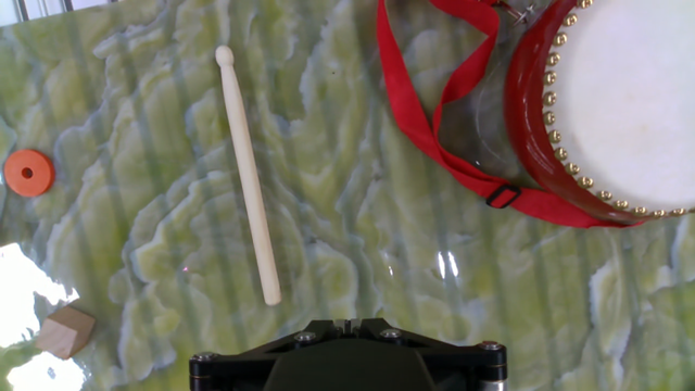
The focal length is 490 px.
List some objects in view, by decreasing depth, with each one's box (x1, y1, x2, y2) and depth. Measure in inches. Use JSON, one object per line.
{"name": "orange wooden disc", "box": [4, 150, 55, 198], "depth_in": 17.2}
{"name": "wooden block", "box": [36, 306, 96, 360], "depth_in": 16.8}
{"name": "wooden drumstick", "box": [216, 46, 281, 305], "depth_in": 16.5}
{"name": "red drum", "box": [504, 0, 695, 223], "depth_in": 12.4}

